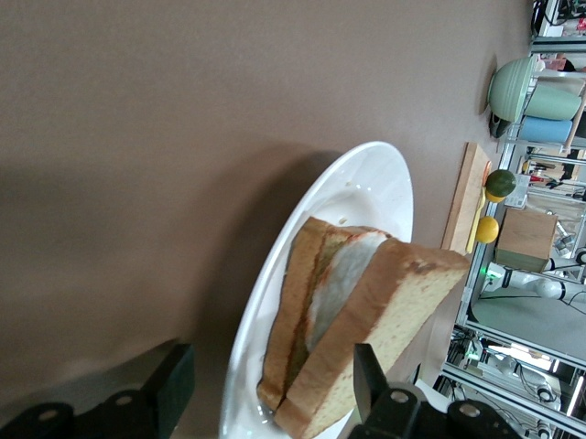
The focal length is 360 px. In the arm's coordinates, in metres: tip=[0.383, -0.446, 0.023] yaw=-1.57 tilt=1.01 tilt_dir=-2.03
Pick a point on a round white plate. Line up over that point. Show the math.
Round white plate: pixel (366, 183)
Going straight down, the gripper lands at: (231, 334)
Offset right in the picture ~ 0.107 m
Offset up in the picture ~ 0.050 m
Picture right, in the arm's axes = (cos(yaw), sin(yaw)) = (cos(-1.57), sin(-1.57)) = (0.001, -1.000)
Picture up, in the arm's axes = (-sin(yaw), cos(yaw)) = (1.000, 0.001)
Move = offset right * picture right + offset up * picture up = 0.107 * (0.001, -1.000) + 0.050 * (1.000, 0.001) = (0.050, -0.107) m
Target = tip + move = (0.383, -0.446) + (0.050, -0.107) = (0.433, -0.553) m
Length of the move = sqrt(0.050**2 + (-0.107)**2) = 0.118 m
Already lined up (within 0.02 m)? 0.118 >= 0.02, so no
